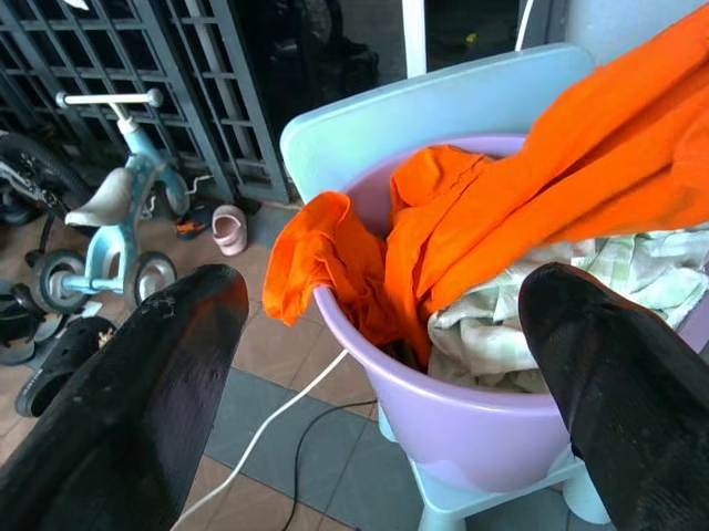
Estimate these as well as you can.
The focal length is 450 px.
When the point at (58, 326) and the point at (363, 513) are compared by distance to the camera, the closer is the point at (363, 513).
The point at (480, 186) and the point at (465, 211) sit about 2.2 cm from each other.
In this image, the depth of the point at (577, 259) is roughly 34.9 cm.
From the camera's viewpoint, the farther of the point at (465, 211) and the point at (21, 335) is the point at (21, 335).
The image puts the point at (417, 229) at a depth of 38.3 cm.
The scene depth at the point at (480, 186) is 34.3 cm.
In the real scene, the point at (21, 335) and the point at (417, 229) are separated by 123.6 cm, point to point.
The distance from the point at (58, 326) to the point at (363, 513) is 93.0 cm.
